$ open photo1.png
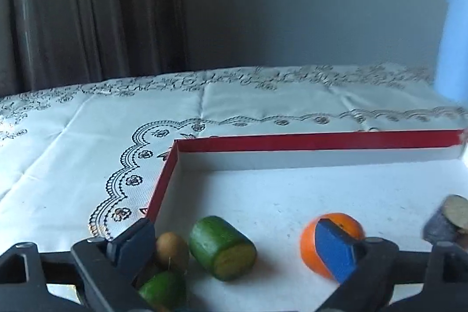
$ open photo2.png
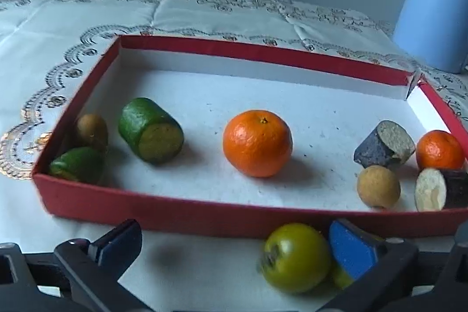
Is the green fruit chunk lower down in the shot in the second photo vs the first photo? No.
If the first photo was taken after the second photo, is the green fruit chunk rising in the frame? No.
